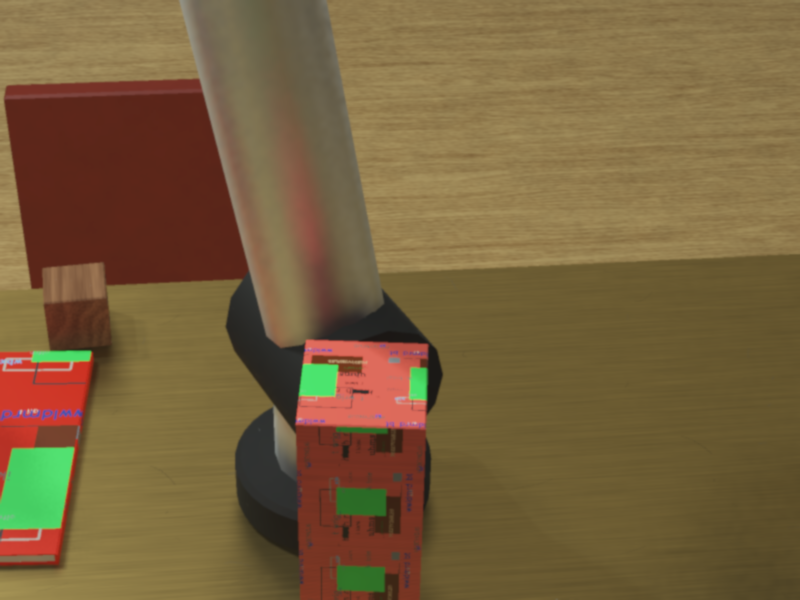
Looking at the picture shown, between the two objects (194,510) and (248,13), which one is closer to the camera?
(248,13)

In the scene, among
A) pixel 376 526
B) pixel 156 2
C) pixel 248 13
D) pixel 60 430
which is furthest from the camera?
pixel 156 2

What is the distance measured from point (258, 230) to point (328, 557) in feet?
0.625

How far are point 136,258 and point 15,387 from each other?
1403mm

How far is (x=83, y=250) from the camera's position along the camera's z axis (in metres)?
2.539

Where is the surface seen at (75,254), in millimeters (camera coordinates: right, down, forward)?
(-512, -72, 2542)

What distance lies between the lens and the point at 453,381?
3.932 feet

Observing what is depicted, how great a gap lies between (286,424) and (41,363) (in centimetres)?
24.9

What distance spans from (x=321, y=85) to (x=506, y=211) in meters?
2.130

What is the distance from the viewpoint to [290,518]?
3.398 feet

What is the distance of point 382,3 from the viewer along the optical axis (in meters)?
3.663

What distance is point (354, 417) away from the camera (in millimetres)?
857

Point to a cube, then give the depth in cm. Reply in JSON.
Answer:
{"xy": [76, 306], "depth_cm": 119.7}

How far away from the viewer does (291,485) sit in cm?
105.5

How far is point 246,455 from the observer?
1.077 metres

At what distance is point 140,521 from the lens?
42.31 inches

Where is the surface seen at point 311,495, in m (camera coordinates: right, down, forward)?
(-0.049, 0.107, 0.883)

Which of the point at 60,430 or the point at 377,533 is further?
the point at 60,430
